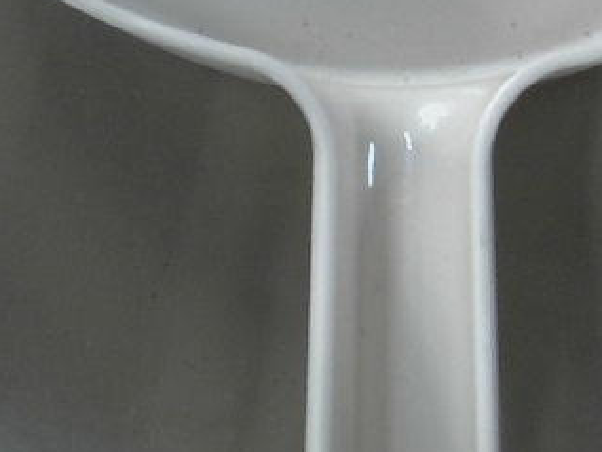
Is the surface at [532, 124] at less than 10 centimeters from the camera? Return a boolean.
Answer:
False
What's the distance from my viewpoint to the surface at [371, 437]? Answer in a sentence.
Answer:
Relative to the camera, the surface at [371, 437] sits at a depth of 13.6 centimeters.
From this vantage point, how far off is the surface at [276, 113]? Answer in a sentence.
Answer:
The surface at [276, 113] lies at roughly 21.5 centimeters from the camera.
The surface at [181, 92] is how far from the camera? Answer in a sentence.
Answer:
The surface at [181, 92] lies at roughly 21.7 centimeters from the camera.
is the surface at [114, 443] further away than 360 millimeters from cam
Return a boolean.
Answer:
False
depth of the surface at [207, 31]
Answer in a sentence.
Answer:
The surface at [207, 31] is at a depth of 21.2 centimeters.
